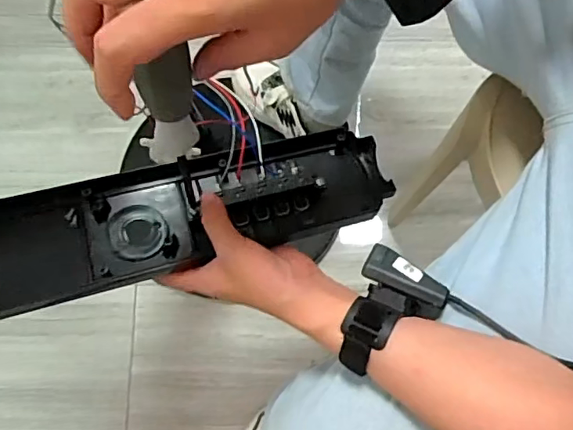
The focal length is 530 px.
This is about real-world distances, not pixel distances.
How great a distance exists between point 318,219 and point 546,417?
236mm

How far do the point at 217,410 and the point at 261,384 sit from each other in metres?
0.086

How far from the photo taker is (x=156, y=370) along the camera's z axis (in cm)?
95.9

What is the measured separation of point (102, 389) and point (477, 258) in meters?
0.802

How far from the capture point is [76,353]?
3.400 feet

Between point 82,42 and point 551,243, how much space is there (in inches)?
13.38

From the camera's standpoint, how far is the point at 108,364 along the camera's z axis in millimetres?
1030

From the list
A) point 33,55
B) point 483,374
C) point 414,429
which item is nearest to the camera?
point 483,374

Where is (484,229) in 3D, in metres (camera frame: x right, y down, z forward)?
(0.172, 0.013, 0.444)

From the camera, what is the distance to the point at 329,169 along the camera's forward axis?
19.34 inches

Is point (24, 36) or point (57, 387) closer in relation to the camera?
point (57, 387)

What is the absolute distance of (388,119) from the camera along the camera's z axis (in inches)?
40.40

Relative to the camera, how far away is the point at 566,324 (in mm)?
366

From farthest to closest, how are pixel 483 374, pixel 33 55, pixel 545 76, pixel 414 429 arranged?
pixel 33 55 > pixel 545 76 > pixel 414 429 > pixel 483 374

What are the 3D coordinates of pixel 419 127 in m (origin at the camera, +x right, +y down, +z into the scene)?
(0.259, -0.169, 1.007)

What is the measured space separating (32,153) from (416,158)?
2.439 ft

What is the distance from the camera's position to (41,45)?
1199 millimetres

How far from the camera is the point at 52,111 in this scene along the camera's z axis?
1.144 meters

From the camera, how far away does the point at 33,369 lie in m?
1.013

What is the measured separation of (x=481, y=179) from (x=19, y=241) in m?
0.431

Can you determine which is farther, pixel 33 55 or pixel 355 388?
pixel 33 55

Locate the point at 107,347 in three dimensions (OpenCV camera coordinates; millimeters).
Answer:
(-340, 255, 1050)
